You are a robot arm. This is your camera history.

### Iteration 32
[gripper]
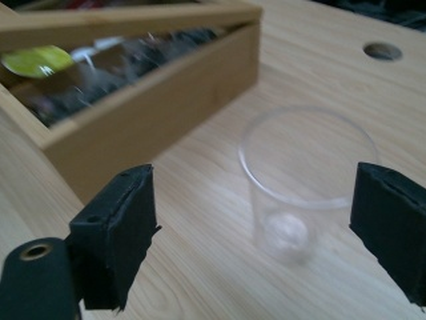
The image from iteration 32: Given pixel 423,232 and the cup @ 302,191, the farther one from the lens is the cup @ 302,191.

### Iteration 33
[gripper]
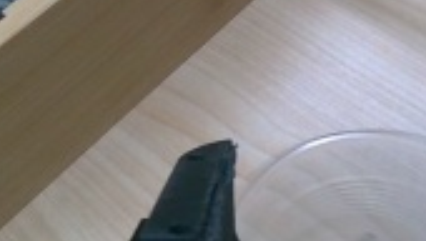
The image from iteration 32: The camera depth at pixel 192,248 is twenty-two centimetres.
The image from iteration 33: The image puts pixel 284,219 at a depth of twenty-two centimetres.

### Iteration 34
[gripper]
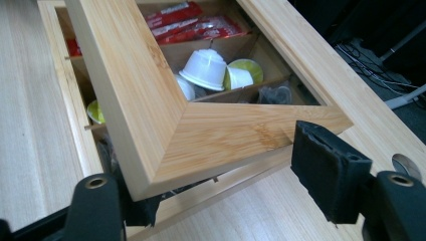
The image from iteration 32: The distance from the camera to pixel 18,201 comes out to twenty-five centimetres.
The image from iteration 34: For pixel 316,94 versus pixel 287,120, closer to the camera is pixel 287,120.
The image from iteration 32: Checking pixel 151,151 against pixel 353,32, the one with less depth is pixel 151,151.
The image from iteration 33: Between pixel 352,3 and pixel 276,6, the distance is four centimetres.
